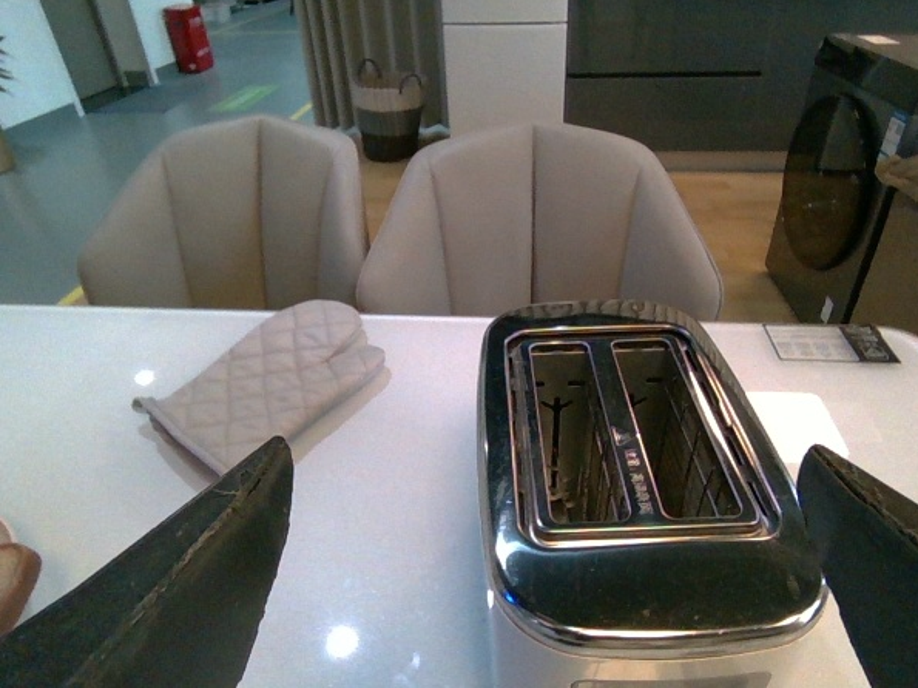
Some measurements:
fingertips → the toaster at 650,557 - 0.19 m
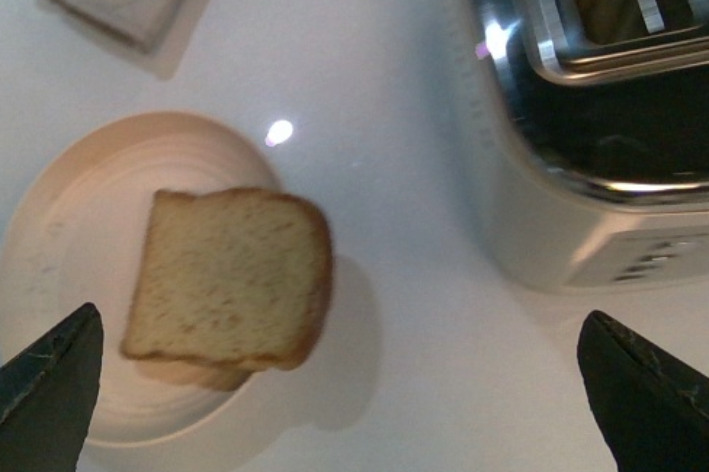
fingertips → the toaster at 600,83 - 0.14 m
